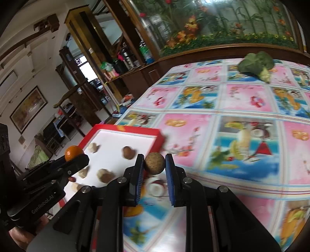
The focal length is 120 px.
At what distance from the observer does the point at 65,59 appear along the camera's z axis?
2372mm

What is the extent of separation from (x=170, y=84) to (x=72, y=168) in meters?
0.43

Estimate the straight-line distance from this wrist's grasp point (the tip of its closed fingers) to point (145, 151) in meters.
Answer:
0.11

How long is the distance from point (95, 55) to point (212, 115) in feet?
7.04

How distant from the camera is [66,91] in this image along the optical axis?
3813 millimetres

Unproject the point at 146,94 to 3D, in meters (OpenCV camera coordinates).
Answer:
(-0.028, -0.127, 0.446)

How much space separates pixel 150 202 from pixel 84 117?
113.3 cm

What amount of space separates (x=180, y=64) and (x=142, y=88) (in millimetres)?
642

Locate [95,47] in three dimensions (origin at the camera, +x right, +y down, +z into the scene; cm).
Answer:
(-100.9, -139.0, 154.3)

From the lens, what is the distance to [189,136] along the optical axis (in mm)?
223

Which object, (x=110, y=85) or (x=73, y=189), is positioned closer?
(x=73, y=189)

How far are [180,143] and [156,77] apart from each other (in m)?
1.38

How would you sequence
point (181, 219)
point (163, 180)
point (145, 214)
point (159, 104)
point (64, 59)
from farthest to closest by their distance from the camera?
point (64, 59)
point (159, 104)
point (163, 180)
point (145, 214)
point (181, 219)

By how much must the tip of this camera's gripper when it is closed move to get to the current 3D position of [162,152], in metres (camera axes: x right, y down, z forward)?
(0.015, 0.011, 0.095)

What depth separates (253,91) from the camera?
21.6 centimetres

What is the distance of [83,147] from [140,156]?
1.021ft

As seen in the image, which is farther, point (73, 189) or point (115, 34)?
point (115, 34)

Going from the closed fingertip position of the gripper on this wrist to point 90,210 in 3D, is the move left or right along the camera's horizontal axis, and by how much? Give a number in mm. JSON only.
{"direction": "left", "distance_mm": 36}

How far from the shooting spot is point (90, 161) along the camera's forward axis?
11.12 inches

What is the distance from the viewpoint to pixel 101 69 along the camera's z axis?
1797 millimetres

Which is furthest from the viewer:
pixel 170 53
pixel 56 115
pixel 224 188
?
pixel 56 115

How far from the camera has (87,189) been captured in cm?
6.1

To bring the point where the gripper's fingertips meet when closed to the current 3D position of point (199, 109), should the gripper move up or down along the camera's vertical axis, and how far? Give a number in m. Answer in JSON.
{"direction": "up", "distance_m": 0.080}

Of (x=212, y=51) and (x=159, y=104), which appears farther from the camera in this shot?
(x=212, y=51)

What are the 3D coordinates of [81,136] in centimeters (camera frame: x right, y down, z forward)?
(-191.2, 23.2, 273.1)

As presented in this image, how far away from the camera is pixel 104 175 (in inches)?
7.99

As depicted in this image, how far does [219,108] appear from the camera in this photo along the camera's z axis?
236mm
